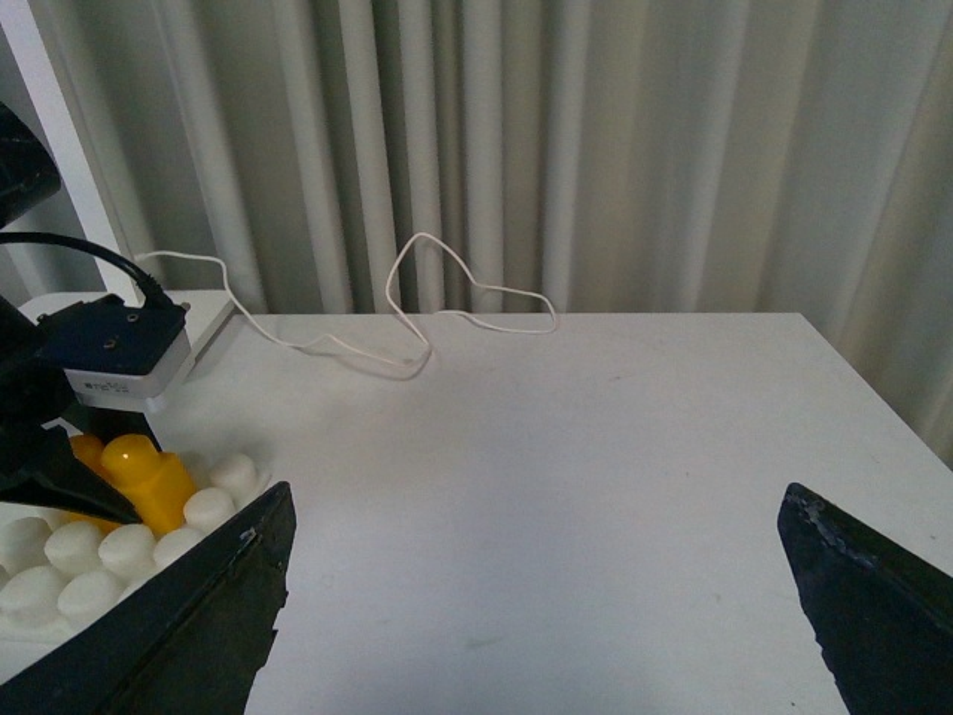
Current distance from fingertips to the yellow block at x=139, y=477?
266 mm.
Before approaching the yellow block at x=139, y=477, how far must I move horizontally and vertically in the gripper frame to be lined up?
178 mm to the left / 128 mm down.
